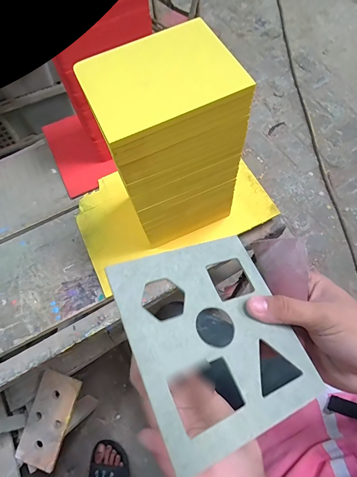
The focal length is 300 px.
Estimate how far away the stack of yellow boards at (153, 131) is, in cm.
37.9
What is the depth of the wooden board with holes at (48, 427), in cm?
66.7
